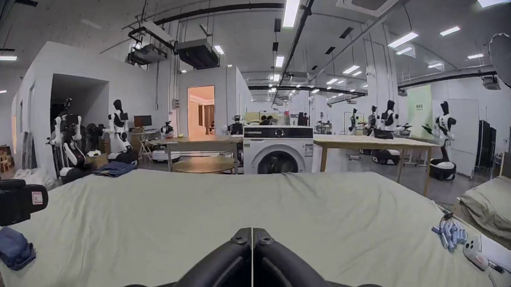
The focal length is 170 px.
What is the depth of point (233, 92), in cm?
606.1
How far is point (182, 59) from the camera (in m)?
4.82
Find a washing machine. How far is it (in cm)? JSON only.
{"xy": [274, 149], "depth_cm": 136.6}
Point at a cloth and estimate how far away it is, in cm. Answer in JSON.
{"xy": [115, 168], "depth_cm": 90.5}
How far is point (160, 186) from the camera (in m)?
0.78
